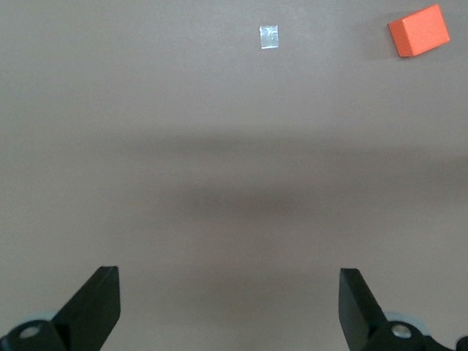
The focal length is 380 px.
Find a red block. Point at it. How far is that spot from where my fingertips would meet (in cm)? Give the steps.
Where the fingertips would meet: pixel (230, 276), depth ≈ 16.4 cm
Red block: pixel (421, 30), depth ≈ 45.7 cm
Ahead = object depth − fingertip depth = 45.7 − 16.4 = 29.3 cm
Right of the fingertips ≈ 21.6 cm
Down from the fingertips ≈ -19.1 cm
Distance = √(ahead² + right² + down²) = √(29.3² + 21.6² + (-19.1)²) = 41.1 cm
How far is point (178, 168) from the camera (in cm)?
53.1
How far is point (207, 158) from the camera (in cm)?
52.9
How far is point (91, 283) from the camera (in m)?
0.132
